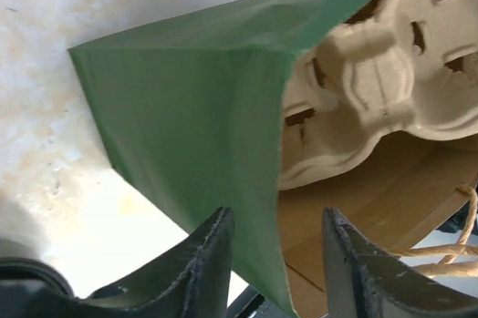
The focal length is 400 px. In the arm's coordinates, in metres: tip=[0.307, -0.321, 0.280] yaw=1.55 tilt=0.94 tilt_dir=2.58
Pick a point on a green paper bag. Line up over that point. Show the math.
Green paper bag: at (214, 90)
Spot straight below the gripper: (141, 169)
Error right in the picture ≈ -0.014 m (as if seen from straight overhead; perspective puts the point's pixel right of the landing spot)
Error up in the picture ≈ 0.047 m
Picture right, in the arm's axes = (cos(yaw), sin(yaw)) = (cos(1.55), sin(1.55)) = (0.021, 1.000)
Picture up, in the arm's axes = (-sin(yaw), cos(yaw)) = (-1.000, 0.021)
Move = error right × picture right + error up × picture up = -0.014 × (0.021, 1.000) + 0.047 × (-1.000, 0.021) = (-0.047, -0.013) m
Target = tip + move = (0.307, -0.321) + (-0.047, -0.013) = (0.260, -0.334) m
Length of the move = √((-0.047)² + (-0.013)²) = 0.049 m
Already lined up (within 0.02 m)? 0.049 ≥ 0.02, so no
